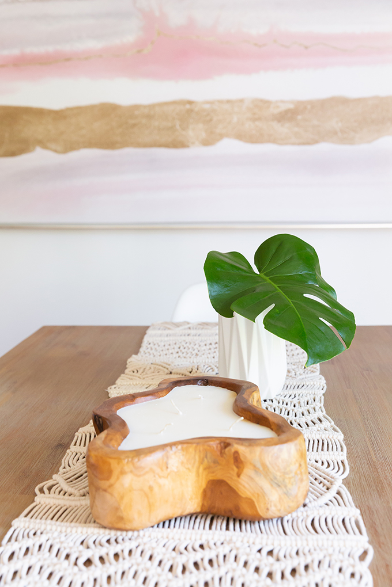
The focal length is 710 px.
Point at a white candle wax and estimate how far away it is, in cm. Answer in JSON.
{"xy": [187, 418], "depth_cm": 112.0}
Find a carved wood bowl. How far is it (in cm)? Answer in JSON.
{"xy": [194, 465], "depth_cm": 102.5}
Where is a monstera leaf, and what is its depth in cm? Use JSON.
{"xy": [285, 294], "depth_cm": 130.7}
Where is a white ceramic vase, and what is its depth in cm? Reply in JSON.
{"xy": [252, 353], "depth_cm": 143.8}
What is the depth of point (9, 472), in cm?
120.0
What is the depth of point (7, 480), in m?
1.172
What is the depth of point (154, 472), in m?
0.996
